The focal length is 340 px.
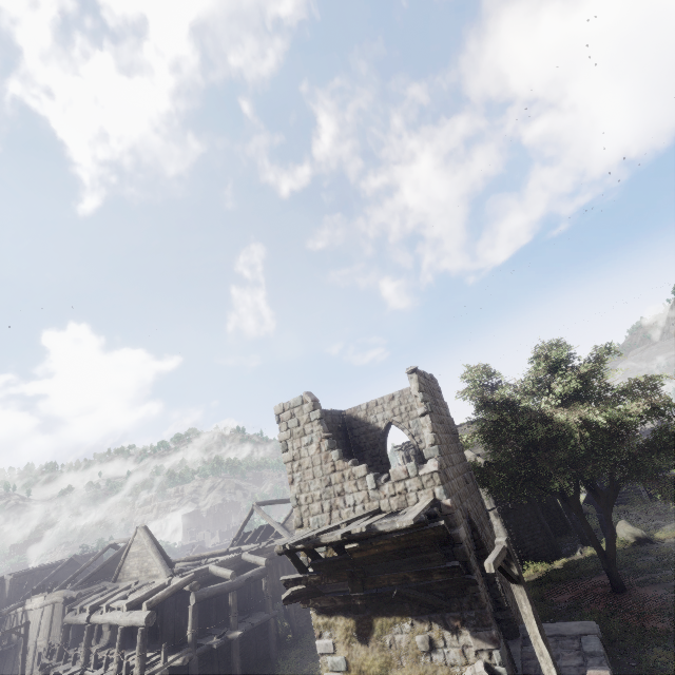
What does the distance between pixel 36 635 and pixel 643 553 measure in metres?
44.2

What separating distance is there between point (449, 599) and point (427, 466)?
370cm

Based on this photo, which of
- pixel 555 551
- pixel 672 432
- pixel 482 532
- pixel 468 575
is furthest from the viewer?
pixel 555 551

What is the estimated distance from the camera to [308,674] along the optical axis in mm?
17328

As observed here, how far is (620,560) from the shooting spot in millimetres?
17609

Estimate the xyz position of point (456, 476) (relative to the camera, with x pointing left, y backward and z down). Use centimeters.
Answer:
(-452, -1284, 528)

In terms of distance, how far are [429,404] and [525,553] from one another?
614 inches

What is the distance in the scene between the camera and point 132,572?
22.1m

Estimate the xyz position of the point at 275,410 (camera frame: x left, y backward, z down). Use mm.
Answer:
(2682, -14672, 3187)

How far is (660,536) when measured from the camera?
19.3 metres

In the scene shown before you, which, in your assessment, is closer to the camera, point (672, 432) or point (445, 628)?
point (445, 628)

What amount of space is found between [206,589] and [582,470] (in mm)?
19512

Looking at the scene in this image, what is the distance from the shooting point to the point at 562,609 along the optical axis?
15.0 metres

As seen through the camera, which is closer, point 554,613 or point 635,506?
point 554,613

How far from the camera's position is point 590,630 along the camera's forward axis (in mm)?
10719

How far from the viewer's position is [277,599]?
73.6 feet

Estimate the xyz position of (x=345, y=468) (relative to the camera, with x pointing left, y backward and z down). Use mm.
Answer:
(-295, -12570, 4891)

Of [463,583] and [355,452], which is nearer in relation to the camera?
[463,583]

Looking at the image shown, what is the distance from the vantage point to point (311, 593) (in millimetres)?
11227

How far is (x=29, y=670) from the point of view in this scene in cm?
2705

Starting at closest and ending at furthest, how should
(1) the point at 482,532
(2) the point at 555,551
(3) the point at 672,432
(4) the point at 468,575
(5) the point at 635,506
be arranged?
(4) the point at 468,575 < (1) the point at 482,532 < (3) the point at 672,432 < (2) the point at 555,551 < (5) the point at 635,506

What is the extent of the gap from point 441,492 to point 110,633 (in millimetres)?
24941

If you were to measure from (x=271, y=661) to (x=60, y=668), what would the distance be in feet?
40.7
